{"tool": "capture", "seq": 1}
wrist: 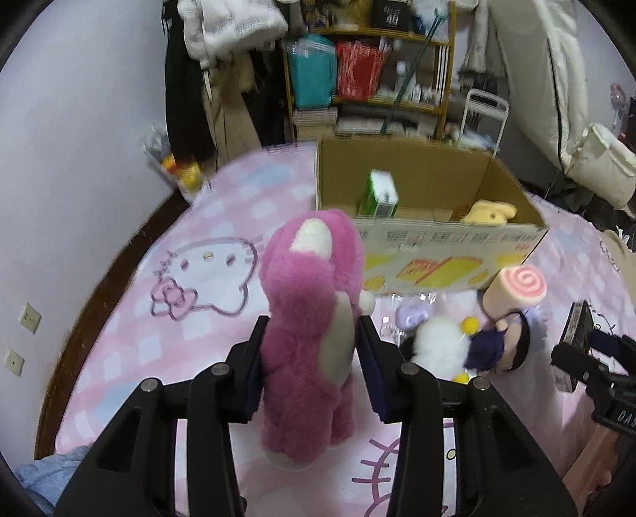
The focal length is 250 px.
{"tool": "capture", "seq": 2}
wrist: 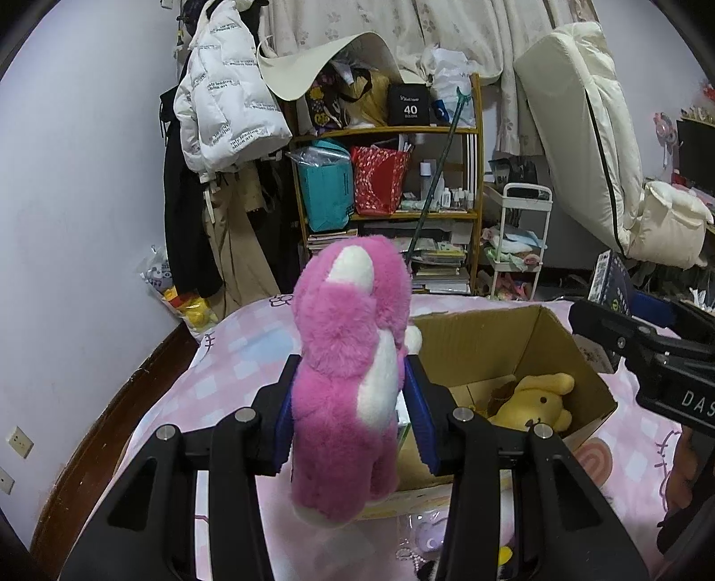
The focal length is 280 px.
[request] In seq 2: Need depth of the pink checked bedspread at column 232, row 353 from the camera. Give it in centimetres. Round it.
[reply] 40
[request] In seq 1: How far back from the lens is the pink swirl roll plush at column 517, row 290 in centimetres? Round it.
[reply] 19
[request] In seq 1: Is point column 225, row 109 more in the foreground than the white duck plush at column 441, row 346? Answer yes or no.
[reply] no
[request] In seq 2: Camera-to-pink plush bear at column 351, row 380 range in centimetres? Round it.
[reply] 9
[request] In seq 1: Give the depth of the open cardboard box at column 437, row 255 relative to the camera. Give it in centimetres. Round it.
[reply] 19
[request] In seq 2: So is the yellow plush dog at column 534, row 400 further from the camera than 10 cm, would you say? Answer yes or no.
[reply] yes
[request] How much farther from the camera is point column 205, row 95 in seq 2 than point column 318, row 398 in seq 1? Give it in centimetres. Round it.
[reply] 45
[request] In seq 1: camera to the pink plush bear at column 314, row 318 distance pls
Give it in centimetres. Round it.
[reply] 9
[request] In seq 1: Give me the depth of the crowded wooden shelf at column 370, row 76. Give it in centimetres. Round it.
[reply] 77
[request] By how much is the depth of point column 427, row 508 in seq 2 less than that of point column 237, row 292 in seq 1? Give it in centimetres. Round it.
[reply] 10
